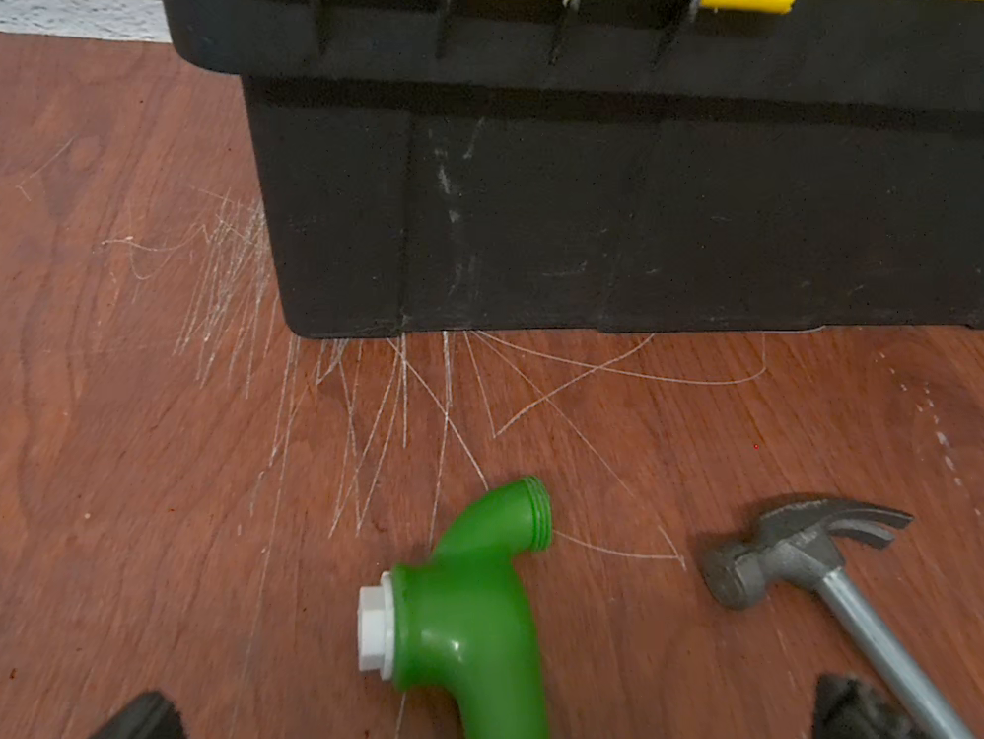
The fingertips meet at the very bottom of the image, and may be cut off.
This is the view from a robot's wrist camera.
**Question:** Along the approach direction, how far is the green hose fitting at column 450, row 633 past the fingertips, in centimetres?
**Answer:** 4.4

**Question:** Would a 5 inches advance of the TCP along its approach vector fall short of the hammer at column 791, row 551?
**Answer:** Nope

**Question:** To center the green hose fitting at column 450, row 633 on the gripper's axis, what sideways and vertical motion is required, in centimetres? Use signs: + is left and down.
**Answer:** [1.4, 3.1]

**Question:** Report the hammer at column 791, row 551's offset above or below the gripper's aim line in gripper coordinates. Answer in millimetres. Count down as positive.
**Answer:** 41

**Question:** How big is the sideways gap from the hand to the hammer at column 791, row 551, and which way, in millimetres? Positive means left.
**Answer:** -78

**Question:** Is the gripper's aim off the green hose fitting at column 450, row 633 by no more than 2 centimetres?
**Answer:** Nope

